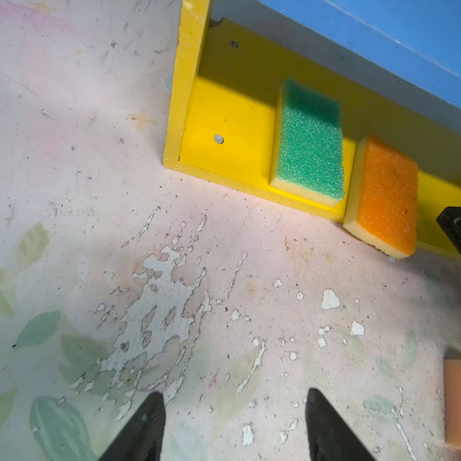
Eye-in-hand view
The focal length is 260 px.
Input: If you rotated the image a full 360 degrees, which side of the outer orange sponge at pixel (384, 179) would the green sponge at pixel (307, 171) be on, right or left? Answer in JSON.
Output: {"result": "left"}
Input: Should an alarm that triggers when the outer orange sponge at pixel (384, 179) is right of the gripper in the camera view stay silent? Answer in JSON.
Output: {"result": "no"}
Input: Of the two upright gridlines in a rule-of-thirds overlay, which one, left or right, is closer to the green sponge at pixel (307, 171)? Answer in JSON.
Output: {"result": "right"}
